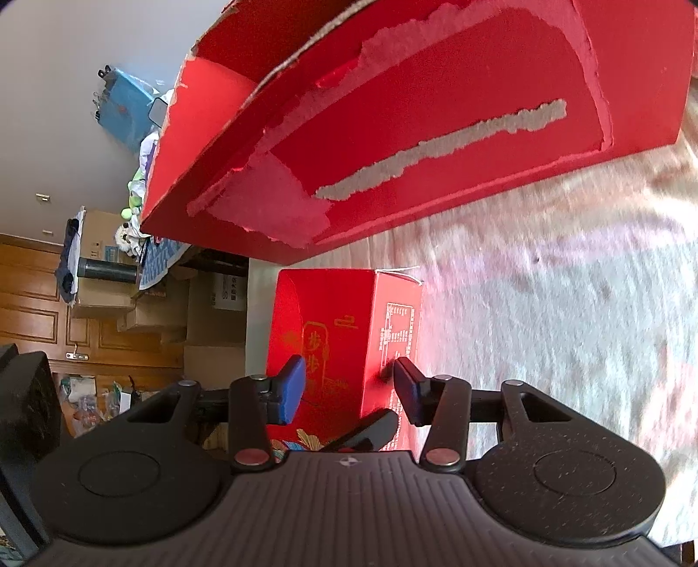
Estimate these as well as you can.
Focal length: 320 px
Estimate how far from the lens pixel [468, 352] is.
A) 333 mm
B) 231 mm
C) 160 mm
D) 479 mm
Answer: C
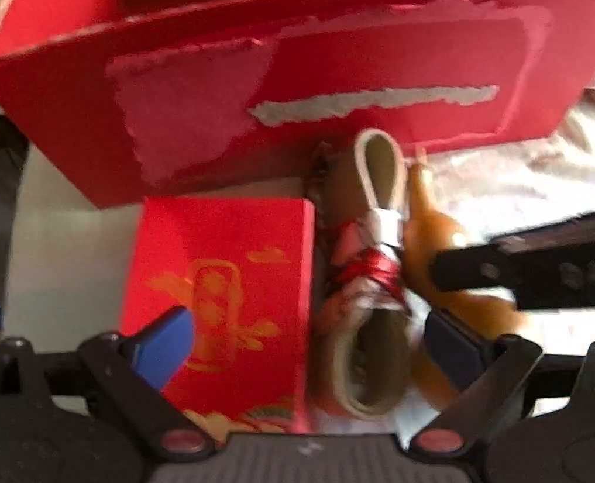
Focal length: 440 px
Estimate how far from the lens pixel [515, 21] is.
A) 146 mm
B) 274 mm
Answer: A
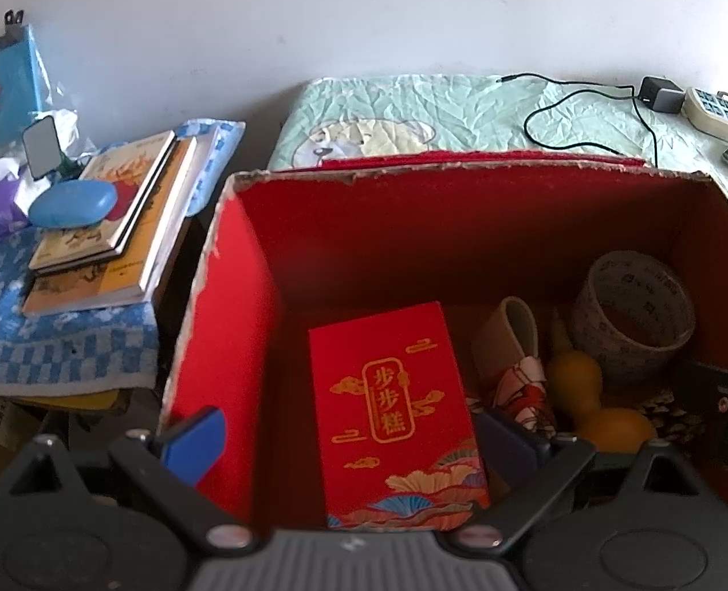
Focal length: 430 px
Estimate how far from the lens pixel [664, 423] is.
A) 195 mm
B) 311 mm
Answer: A
